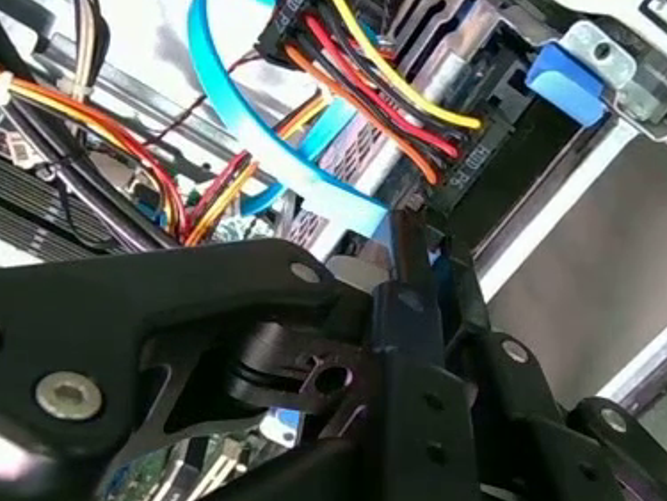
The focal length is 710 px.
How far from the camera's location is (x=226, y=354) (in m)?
0.11

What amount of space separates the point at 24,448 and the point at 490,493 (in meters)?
0.06

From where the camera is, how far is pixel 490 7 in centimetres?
16.3

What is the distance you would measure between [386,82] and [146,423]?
0.295 feet

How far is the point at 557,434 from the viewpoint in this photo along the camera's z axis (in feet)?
0.32

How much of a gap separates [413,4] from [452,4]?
0.152 ft

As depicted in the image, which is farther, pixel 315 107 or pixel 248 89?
pixel 248 89

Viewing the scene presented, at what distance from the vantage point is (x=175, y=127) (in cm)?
31.2

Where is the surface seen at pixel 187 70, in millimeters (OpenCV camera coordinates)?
(-61, -76, 306)

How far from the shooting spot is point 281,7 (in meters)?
0.15

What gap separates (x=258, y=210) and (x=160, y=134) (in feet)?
0.24

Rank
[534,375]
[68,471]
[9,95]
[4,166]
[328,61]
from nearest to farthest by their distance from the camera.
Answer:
[68,471], [534,375], [328,61], [9,95], [4,166]

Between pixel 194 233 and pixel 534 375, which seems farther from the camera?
pixel 194 233

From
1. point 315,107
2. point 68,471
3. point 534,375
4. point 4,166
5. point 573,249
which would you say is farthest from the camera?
point 4,166

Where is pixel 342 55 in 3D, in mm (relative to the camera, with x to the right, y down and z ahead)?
(2, -41, 153)

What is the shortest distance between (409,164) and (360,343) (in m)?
0.06

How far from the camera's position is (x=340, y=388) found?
109 millimetres

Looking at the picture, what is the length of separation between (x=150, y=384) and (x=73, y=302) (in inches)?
0.66

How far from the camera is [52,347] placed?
76mm

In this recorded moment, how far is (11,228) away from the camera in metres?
0.32

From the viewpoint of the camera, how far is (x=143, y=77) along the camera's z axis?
30.8 centimetres

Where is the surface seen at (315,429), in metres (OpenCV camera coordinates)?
(-0.003, 0.028, 0.108)

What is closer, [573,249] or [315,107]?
[315,107]
